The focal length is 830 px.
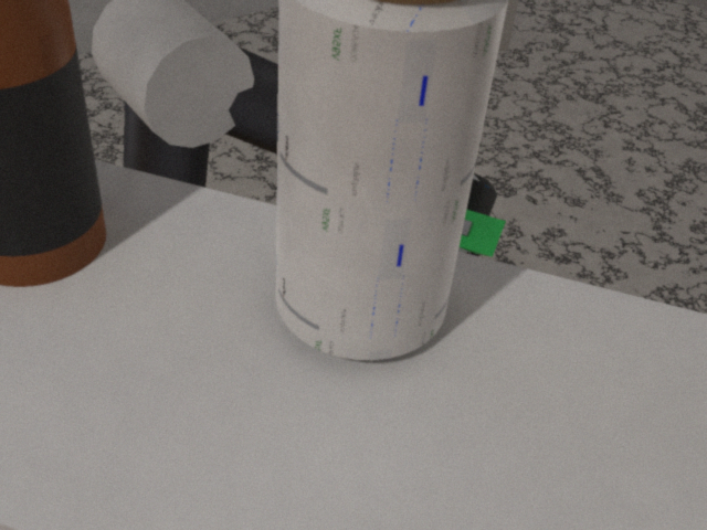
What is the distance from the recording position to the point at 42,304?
302 mm

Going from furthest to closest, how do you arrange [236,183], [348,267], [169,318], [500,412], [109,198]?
[236,183] → [109,198] → [169,318] → [500,412] → [348,267]

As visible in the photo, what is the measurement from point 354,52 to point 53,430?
0.493ft

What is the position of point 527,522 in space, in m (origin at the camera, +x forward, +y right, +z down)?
(0.248, 0.052, 0.077)

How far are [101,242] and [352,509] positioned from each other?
0.490ft

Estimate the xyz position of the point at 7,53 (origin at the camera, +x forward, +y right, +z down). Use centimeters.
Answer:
(25.0, -10.4, -6.4)

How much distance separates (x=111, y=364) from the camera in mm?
282

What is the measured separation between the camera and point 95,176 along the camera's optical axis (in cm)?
31.0

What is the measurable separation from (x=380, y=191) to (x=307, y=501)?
95 millimetres

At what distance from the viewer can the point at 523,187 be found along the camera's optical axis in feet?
8.775

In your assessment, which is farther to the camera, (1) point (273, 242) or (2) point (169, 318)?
(1) point (273, 242)

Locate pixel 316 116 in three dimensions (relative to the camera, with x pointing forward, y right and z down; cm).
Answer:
(22.9, -1.0, -4.1)

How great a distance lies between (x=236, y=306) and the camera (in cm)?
30.8

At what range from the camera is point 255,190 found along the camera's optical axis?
2560 millimetres

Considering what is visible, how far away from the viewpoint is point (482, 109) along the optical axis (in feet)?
0.784

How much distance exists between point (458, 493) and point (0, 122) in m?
0.185

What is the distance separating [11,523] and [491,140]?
2745mm

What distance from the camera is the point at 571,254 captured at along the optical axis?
2.432 meters

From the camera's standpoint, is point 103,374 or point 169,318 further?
point 169,318

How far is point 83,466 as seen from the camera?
0.251m

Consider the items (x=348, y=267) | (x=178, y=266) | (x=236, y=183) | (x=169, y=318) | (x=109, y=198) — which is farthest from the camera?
(x=236, y=183)

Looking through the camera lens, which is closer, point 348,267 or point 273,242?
point 348,267

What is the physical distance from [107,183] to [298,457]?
6.47 inches
